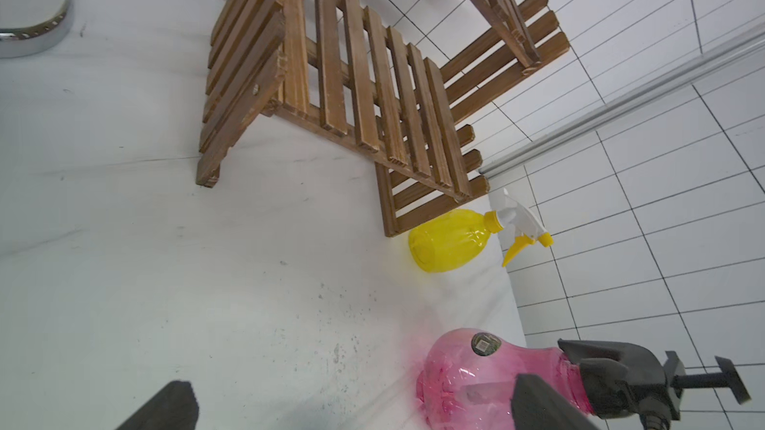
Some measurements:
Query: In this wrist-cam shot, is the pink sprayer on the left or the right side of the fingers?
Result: right
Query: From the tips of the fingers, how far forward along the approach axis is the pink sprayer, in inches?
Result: 5.5
